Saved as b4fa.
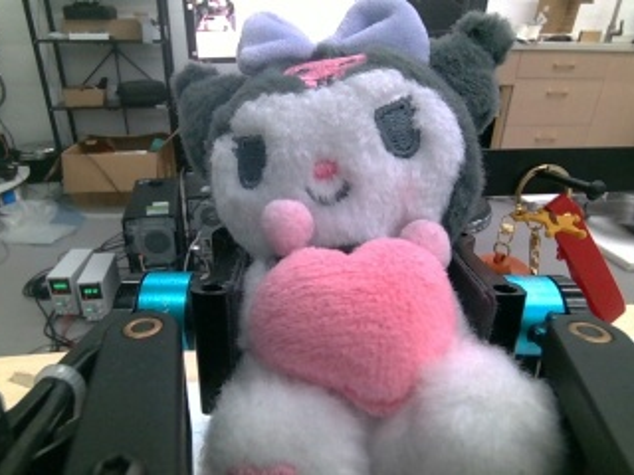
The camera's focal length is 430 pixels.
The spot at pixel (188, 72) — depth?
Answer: 11.5 cm
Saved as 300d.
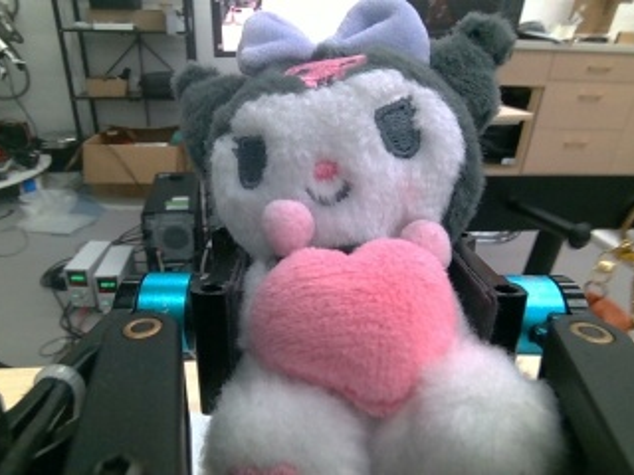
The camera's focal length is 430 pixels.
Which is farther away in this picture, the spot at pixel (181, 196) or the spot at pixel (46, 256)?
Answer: The spot at pixel (46, 256)
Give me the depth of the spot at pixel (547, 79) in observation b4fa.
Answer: 256.9 cm
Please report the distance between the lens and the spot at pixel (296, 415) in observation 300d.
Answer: 6.1 cm
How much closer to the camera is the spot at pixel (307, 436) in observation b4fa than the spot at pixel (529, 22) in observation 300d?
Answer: 245.1 cm
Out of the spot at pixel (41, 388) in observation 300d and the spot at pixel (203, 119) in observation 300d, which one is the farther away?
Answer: The spot at pixel (203, 119) in observation 300d
